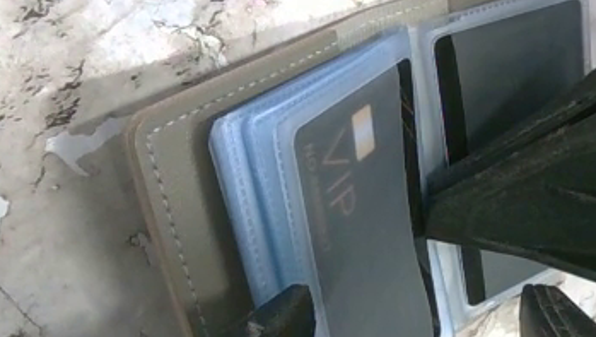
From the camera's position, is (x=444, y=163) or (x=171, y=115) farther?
(x=444, y=163)

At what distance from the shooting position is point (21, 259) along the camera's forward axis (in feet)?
0.479

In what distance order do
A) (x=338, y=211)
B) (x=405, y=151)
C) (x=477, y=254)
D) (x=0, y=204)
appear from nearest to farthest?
(x=0, y=204) → (x=338, y=211) → (x=405, y=151) → (x=477, y=254)

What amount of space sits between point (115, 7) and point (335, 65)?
47 mm

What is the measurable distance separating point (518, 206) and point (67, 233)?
105 millimetres

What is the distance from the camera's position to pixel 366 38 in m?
0.183

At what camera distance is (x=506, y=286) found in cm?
23.1

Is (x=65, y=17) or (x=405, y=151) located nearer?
(x=65, y=17)

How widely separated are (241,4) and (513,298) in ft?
0.475

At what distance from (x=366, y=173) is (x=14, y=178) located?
0.071 m

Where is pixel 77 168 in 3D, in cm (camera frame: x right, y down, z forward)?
(-4.0, 0.0, 14.9)

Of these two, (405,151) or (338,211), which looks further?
(405,151)

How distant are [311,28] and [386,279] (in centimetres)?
6.3

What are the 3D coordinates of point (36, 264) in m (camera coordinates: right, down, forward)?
(-0.047, 0.018, 0.148)

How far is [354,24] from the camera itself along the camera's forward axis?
7.17 inches

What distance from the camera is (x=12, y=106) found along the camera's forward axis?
14.1 cm

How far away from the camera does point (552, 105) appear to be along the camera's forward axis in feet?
0.631

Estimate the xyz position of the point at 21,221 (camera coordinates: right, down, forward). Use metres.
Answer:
(-0.048, 0.010, 0.145)

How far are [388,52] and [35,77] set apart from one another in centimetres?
7.7

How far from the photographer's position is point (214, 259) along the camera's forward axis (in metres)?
0.153

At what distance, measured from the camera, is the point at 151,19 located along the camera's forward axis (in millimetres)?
154

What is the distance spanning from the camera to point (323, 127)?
0.158 metres

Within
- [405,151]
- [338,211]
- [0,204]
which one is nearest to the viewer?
[0,204]
